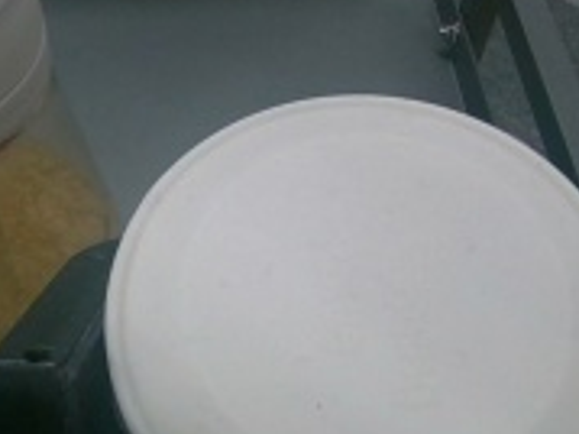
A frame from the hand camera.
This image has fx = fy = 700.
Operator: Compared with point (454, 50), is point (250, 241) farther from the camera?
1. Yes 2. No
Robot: 2
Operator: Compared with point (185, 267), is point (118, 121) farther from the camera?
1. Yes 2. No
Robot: 1
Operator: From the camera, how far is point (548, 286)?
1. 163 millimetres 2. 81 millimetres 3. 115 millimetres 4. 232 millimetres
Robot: 2
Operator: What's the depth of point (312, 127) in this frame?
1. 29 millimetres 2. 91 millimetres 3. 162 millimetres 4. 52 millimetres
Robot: 2
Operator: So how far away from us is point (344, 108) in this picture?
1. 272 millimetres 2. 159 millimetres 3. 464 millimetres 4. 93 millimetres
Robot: 4
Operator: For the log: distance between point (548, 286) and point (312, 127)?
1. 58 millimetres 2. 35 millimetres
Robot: 2
